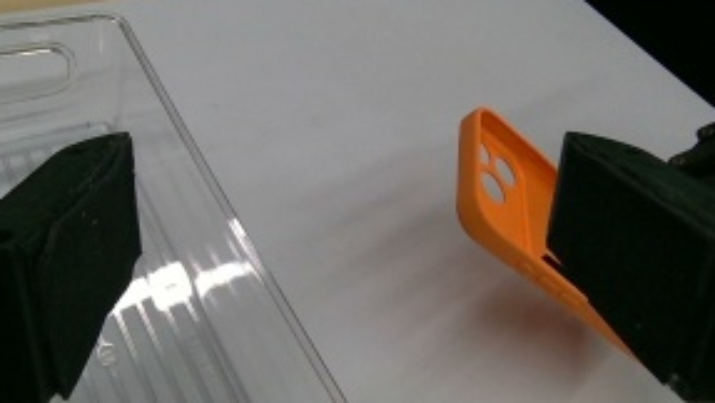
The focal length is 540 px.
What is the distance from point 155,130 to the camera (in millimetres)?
290

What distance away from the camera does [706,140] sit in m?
0.303

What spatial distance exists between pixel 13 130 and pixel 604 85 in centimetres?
48.1

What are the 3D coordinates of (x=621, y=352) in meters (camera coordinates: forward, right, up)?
(0.330, 0.150, -0.086)

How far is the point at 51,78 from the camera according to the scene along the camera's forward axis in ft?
0.907

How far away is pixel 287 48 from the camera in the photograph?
0.376 meters

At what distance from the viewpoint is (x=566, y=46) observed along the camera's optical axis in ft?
1.742

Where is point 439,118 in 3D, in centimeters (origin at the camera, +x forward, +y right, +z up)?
(39.3, 5.8, 6.1)

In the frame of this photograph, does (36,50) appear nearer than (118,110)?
Yes

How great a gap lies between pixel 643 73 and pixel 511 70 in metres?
0.178

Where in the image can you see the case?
[499, 190]

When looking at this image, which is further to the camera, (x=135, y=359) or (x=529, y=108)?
(x=529, y=108)

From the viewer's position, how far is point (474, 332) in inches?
11.71

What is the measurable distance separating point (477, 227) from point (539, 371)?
11.8 cm

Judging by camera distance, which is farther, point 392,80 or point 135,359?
point 392,80

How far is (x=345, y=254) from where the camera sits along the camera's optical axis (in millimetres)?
293

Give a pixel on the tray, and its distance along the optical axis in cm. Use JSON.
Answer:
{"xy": [33, 115], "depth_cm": 26.4}

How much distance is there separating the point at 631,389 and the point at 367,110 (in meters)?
0.224

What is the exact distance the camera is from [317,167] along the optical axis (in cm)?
32.1
